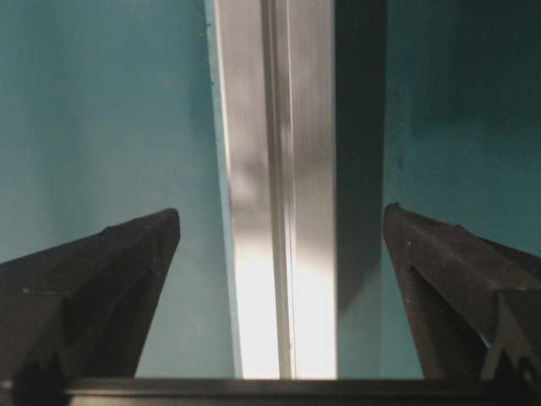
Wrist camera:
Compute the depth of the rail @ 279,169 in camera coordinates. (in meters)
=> About 0.157 m
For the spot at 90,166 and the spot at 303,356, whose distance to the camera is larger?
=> The spot at 90,166
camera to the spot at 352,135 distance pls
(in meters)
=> About 0.199 m
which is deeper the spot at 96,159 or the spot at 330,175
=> The spot at 96,159
